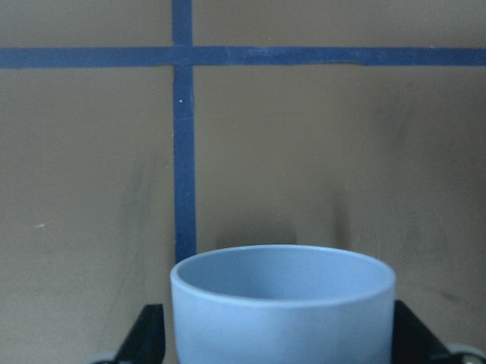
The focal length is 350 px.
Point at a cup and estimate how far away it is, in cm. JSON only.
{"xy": [255, 303], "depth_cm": 9.9}
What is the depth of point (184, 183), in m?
0.169
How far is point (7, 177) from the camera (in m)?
0.163
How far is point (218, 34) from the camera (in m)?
0.176
